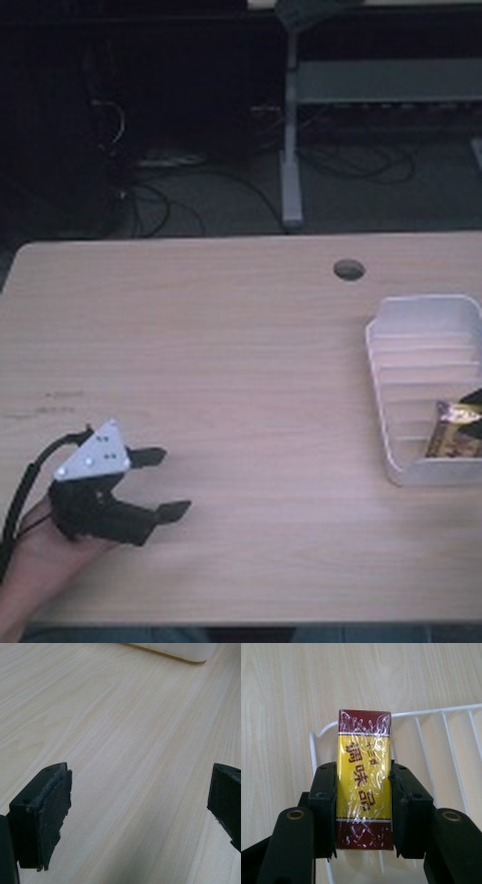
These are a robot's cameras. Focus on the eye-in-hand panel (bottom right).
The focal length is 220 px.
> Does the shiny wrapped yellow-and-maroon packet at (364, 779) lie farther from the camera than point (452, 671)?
no
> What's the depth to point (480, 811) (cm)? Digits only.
26.1
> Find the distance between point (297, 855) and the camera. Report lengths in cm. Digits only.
5.3
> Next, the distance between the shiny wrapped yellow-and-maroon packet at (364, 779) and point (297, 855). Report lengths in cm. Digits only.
4.9
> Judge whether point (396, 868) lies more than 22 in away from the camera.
no
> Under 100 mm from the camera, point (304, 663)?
no
